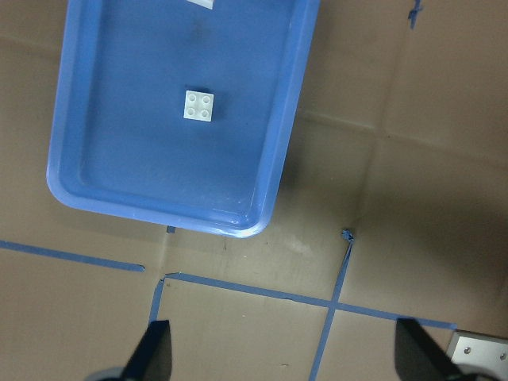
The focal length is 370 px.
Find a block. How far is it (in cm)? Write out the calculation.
Location: (198, 102)
Edge pixels: (185, 104), (212, 108)
Size in the image = √((212 − 185)² + (108 − 104)²) = 27 px
Actual size ≈ 3.2 cm
Depth = focal length × actual size ÷ size in the image = 370 × 3.2 ÷ 27 = 43.9 cm
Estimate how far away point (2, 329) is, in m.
0.476
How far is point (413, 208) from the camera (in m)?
0.497
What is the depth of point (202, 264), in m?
0.485
